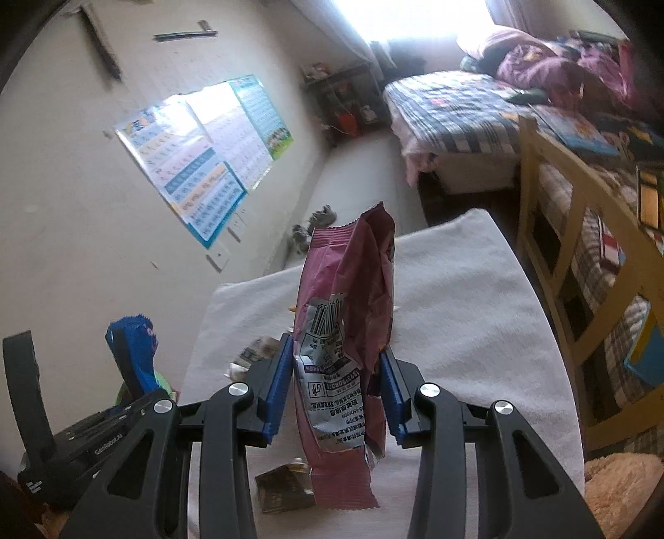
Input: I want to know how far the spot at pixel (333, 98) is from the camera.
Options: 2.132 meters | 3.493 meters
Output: 2.132 meters
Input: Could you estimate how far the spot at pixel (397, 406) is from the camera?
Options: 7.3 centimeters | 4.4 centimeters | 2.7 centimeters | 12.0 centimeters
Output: 7.3 centimeters
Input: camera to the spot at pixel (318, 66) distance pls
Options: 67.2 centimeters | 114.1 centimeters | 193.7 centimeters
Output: 193.7 centimeters
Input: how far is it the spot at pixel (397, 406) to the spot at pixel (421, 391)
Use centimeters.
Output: 0.9 centimeters
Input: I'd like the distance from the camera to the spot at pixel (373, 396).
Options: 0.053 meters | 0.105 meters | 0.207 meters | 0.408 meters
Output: 0.105 meters
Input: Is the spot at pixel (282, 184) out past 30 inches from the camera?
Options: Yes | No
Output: Yes
